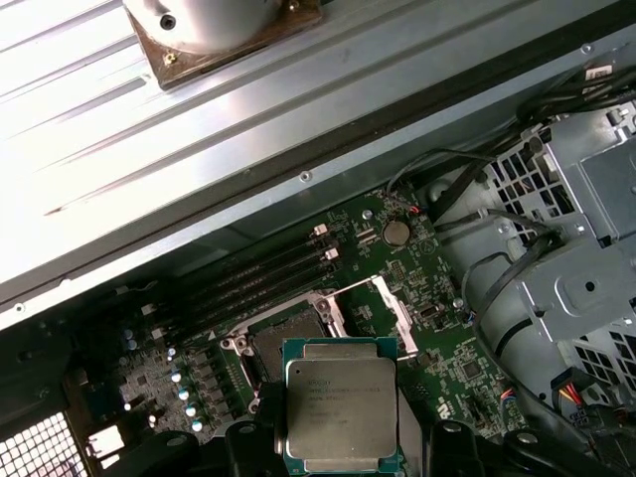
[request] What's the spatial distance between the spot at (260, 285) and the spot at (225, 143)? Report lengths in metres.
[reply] ~0.12 metres
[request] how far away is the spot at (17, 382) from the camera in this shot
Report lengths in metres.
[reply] Roughly 0.23 metres from the viewpoint.
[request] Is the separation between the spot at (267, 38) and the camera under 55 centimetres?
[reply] Yes.
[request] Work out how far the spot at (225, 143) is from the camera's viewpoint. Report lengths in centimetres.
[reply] Approximately 32 centimetres.
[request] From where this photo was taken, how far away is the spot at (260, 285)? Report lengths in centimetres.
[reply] It's about 32 centimetres away.
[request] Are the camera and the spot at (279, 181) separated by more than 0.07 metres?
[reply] Yes.
